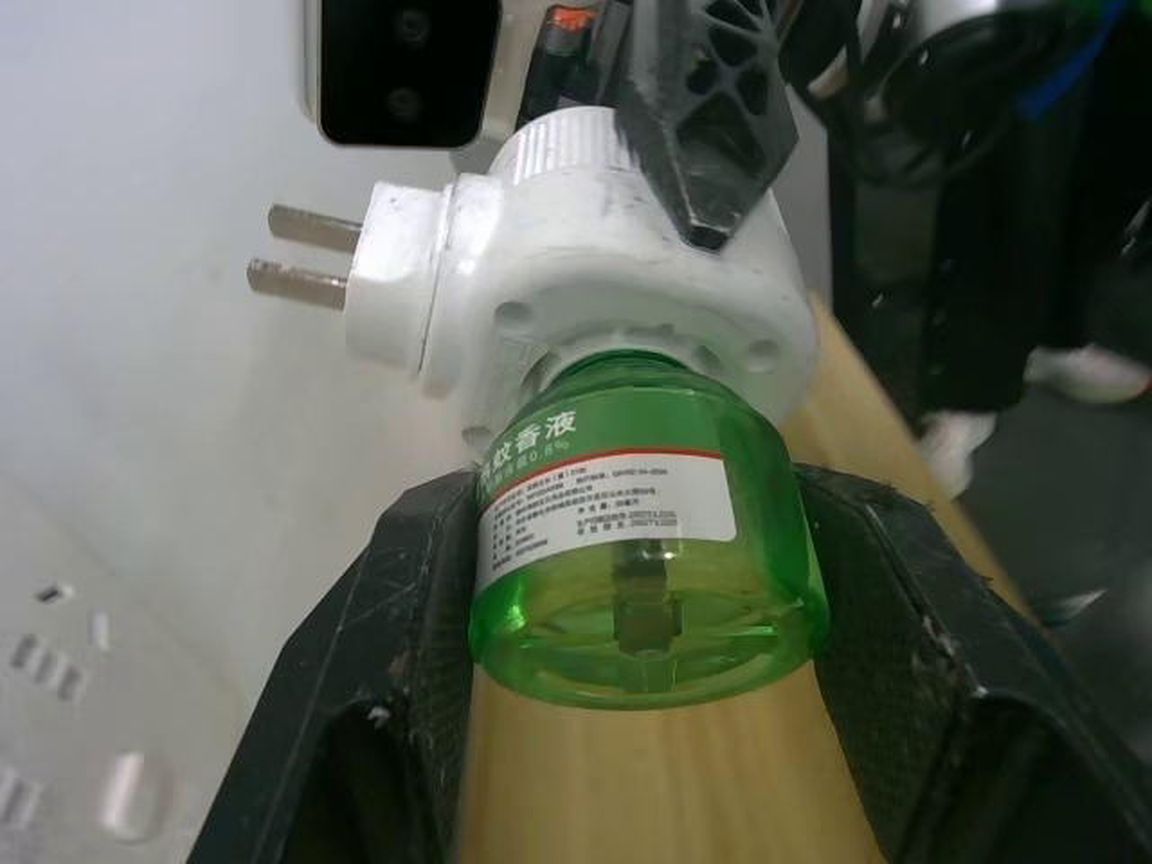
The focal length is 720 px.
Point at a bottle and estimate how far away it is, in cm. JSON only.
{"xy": [650, 571], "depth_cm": 6.9}
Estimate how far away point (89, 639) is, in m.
0.19
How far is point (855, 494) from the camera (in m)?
0.08
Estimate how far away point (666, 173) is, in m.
0.09
